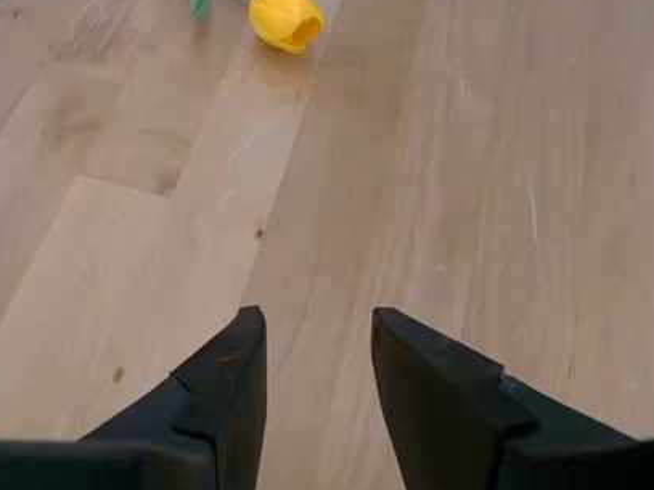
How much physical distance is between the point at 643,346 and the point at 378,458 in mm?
127

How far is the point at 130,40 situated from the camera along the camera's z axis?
276 mm

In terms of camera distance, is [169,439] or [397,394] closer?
[169,439]

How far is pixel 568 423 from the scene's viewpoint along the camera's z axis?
0.210 ft

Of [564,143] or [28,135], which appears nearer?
[28,135]

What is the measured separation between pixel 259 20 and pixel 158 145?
3.17 inches

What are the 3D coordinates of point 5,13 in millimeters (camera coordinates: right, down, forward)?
(-181, -131, 275)

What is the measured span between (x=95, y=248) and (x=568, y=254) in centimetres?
21.6

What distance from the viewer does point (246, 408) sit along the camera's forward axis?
0.07 meters

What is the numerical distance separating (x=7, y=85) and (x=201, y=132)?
107mm

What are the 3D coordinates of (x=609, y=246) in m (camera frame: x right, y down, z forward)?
(0.130, 0.001, 0.256)

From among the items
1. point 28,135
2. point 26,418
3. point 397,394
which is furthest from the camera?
point 28,135

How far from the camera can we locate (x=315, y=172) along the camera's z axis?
0.26m

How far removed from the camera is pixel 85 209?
0.23 metres

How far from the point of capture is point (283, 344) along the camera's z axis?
0.715 ft

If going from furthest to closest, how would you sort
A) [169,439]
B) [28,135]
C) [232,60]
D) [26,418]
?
1. [232,60]
2. [28,135]
3. [26,418]
4. [169,439]

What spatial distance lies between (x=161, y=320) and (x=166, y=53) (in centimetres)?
15.0

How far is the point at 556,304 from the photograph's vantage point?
24.0 cm

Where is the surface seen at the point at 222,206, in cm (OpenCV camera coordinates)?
(-4.9, -1.8, 24.1)

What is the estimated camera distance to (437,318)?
231 millimetres

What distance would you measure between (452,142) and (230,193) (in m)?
0.12

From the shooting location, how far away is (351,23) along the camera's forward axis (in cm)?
29.8
